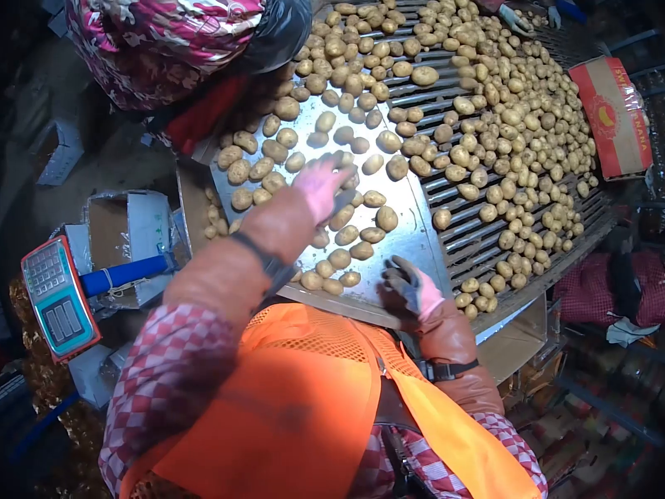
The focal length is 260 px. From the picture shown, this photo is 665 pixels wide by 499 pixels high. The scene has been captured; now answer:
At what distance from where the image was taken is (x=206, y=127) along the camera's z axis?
41.5 cm

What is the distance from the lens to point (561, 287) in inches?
30.82

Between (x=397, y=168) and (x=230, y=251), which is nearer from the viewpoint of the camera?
(x=230, y=251)

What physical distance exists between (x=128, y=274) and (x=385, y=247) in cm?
71.6

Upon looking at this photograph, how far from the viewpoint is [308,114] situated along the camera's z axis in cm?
51.6

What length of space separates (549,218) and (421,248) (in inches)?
17.22

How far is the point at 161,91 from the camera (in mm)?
260

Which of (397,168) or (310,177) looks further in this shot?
(397,168)

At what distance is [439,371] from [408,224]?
323 millimetres

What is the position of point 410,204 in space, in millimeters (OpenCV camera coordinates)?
(176, -101, 554)

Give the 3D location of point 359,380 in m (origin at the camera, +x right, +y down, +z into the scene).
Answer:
(0.025, 0.125, 0.220)

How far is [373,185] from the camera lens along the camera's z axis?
0.549 m

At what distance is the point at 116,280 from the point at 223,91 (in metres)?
0.555

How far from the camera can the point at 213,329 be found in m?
0.250

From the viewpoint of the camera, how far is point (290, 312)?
48.1 centimetres

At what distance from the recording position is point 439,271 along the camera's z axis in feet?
1.887

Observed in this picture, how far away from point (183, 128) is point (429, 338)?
1.989ft

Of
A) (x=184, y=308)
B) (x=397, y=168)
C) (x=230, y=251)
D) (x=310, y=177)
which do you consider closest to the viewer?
(x=184, y=308)

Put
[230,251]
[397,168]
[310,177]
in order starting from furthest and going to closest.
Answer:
[397,168]
[310,177]
[230,251]

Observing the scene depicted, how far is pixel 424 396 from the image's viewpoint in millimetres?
227

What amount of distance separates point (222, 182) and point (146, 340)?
40.7 centimetres

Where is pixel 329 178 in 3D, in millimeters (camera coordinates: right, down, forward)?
(-6, -128, 449)
